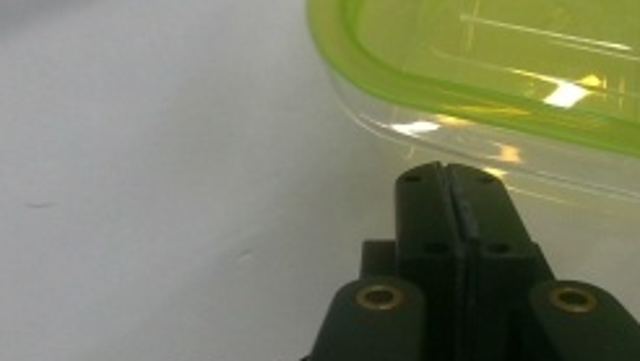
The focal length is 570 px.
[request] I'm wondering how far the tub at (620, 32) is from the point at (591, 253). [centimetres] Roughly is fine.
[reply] 7 cm
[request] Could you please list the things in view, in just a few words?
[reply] Green-and-clear plastic container, black gripper, whitish surface
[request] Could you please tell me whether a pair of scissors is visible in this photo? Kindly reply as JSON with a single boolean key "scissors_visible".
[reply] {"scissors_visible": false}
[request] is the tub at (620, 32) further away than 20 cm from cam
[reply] no
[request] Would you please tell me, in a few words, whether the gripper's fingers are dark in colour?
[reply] Yes, they're black.
